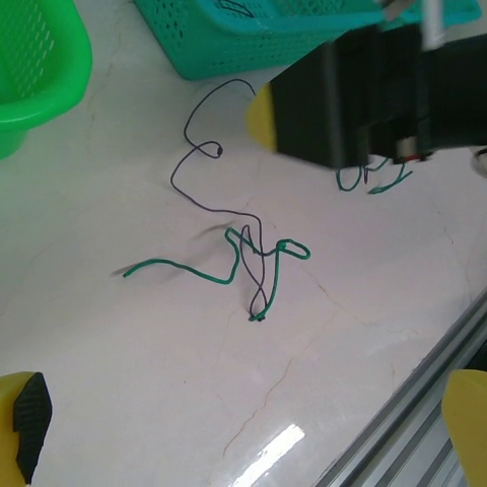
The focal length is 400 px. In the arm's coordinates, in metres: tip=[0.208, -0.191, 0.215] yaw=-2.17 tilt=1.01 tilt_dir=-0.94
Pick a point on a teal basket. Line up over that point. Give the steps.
Teal basket: pixel (210, 38)
Going straight down, the gripper lands at: (98, 425)
Gap right in the picture ≈ 0.032 m
Gap up in the picture ≈ 0.295 m
Picture right, in the arm's axes = (cos(yaw), sin(yaw)) = (cos(-2.17), sin(-2.17)) = (-0.564, -0.826)
Picture up, in the arm's axes = (-sin(yaw), cos(yaw)) = (0.826, -0.564)
Move = gap right × picture right + gap up × picture up = 0.032 × (-0.564, -0.826) + 0.295 × (0.826, -0.564) = (0.226, -0.193) m
New position = tip + move = (0.208, -0.191) + (0.226, -0.193) = (0.434, -0.384) m
Distance to move = √(0.226² + (-0.193)²) = 0.297 m
Lined up before the move (within 0.02 m)? 0.297 ≥ 0.02, so no
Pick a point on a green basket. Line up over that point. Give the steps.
Green basket: pixel (2, 66)
Going straight down, the gripper lands at: (98, 425)
Gap right in the picture ≈ -0.113 m
Gap up in the picture ≈ 0.246 m
Picture right, in the arm's axes = (cos(yaw), sin(yaw)) = (cos(-2.17), sin(-2.17)) = (-0.564, -0.826)
Picture up, in the arm's axes = (-sin(yaw), cos(yaw)) = (0.826, -0.564)
Move = gap right × picture right + gap up × picture up = -0.113 × (-0.564, -0.826) + 0.246 × (0.826, -0.564) = (0.267, -0.045) m
New position = tip + move = (0.208, -0.191) + (0.267, -0.045) = (0.475, -0.236) m
Distance to move = √(0.267² + (-0.045)²) = 0.271 m
Lined up before the move (within 0.02 m)? 0.271 ≥ 0.02, so no
